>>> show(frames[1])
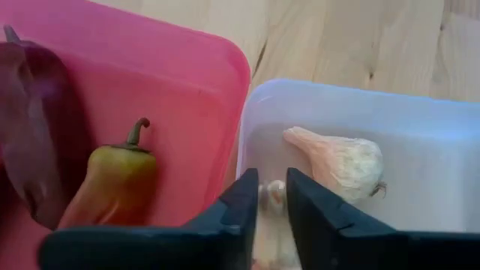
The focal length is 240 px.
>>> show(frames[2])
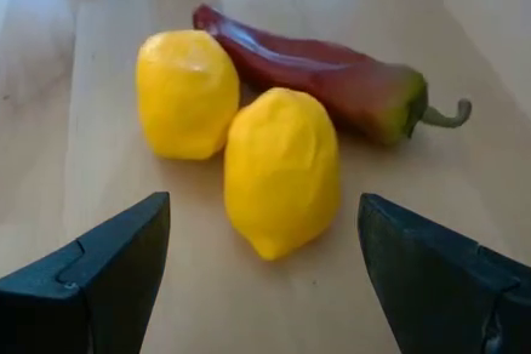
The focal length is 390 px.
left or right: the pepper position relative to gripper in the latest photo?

Right.

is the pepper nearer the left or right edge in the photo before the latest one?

Left.

